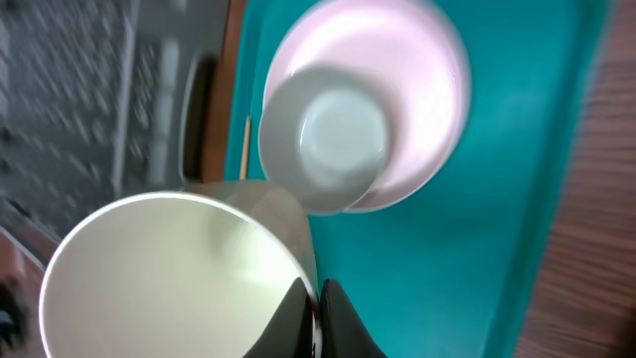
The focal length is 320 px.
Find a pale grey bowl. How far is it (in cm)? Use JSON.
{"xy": [343, 139], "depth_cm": 30.0}
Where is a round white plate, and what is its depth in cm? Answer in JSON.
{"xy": [427, 81], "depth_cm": 25.7}
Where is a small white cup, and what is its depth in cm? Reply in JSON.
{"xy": [169, 288], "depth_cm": 11.7}
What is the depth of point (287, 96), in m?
0.290
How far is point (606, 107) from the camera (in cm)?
21.0
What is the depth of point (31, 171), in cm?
59.0
